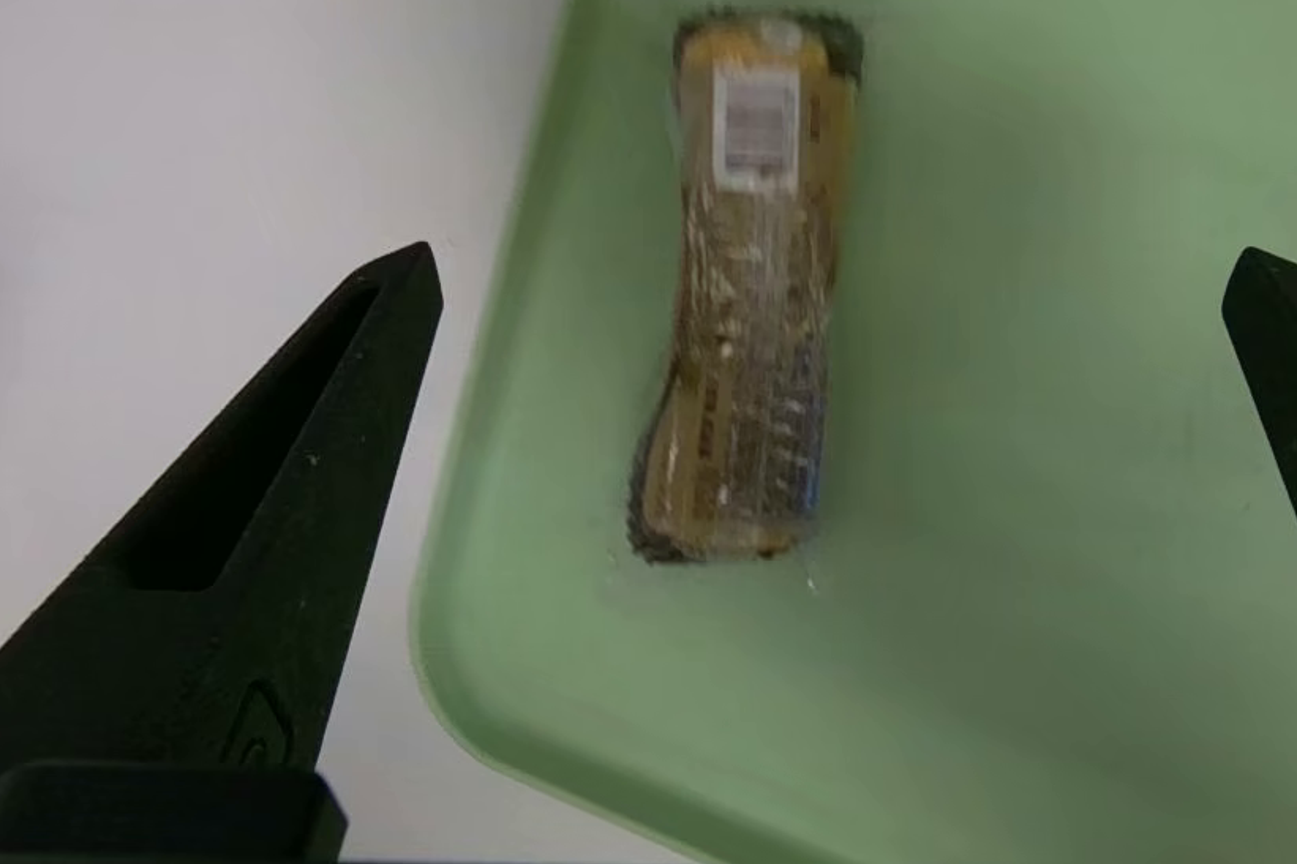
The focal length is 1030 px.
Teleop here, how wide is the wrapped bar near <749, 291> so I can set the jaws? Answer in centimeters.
Best guess: 3.1cm.

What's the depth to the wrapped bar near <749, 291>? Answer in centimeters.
Depth: 20.3cm.

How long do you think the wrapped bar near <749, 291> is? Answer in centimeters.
It measures roughly 11.5cm.

